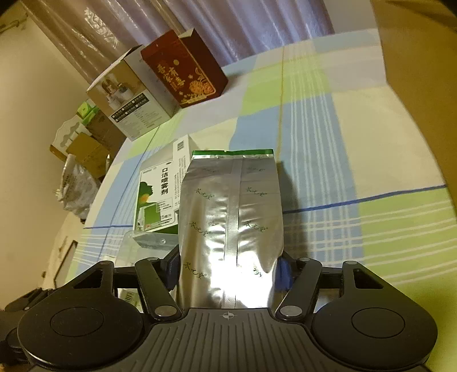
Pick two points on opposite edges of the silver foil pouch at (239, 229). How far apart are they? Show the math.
Actual size ~ 6.3 cm
Opposite edges: (178, 229), (283, 229)
Size in the image = 283 - 178 = 105 px
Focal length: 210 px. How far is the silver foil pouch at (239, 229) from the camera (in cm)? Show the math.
Distance from the camera = focal length * actual size / size in the image = 210 * 6.3 / 105 = 12.6 cm
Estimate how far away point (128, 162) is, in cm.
42.6
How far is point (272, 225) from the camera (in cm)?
12.1
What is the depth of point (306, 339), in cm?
4.5
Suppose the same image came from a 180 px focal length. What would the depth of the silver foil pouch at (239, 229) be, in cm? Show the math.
Distance from the camera = focal length * actual size / size in the image = 180 * 6.3 / 105 = 10.8 cm
